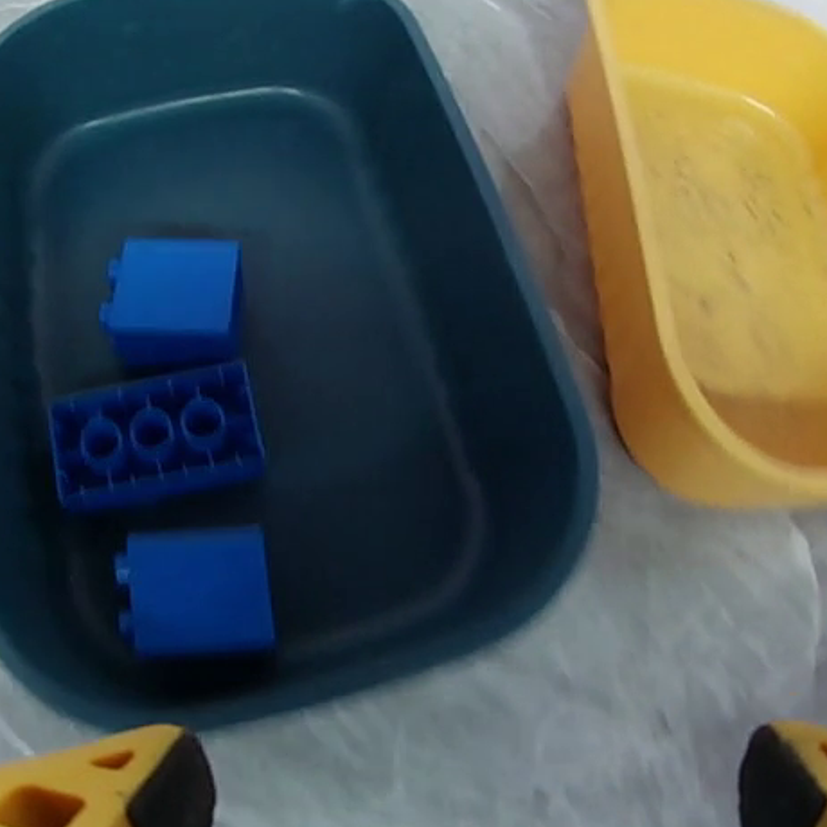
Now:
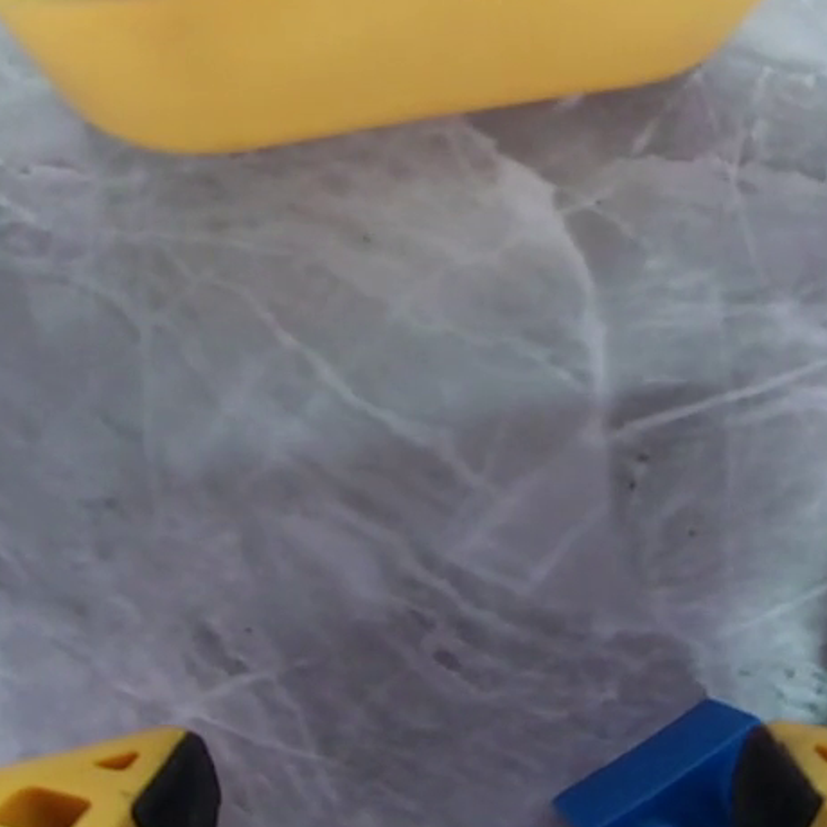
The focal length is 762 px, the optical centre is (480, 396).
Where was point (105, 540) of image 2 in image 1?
[625, 673]
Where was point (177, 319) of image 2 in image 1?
[667, 577]
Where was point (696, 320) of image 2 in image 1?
out of view
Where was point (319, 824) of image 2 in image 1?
[689, 810]
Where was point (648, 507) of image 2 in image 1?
[824, 685]
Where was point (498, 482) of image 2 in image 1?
[777, 667]
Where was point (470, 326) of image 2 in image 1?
[775, 601]
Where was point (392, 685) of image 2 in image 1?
[729, 747]
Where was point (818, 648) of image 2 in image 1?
out of view
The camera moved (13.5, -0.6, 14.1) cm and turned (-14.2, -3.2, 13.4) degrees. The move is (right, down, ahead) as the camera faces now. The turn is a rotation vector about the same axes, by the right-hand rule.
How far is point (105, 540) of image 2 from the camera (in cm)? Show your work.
Same point in image 1: (625, 673)
Lens distortion: too large to triangulate
Estimated depth ≈ 10.9 cm
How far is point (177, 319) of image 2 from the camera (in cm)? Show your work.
Same point in image 1: (667, 577)
Lens distortion: too large to triangulate
Estimated depth ≈ 11.7 cm
